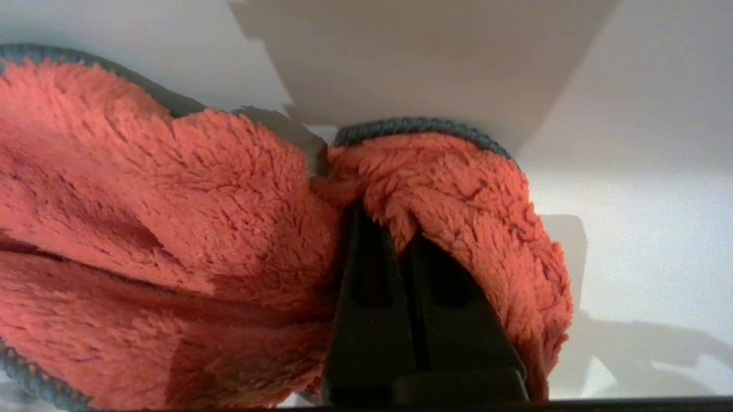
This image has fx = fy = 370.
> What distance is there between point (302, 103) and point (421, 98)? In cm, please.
Close to 4.0 centimeters.
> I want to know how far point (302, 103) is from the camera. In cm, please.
Somewhere near 12.3 centimeters.
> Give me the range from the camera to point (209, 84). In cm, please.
Roughly 11.7 centimeters from the viewpoint.
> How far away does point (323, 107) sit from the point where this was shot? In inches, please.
The camera is 4.9 inches from point (323, 107).
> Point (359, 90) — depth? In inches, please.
4.8 inches from the camera.
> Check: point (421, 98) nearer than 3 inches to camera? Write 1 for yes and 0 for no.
0
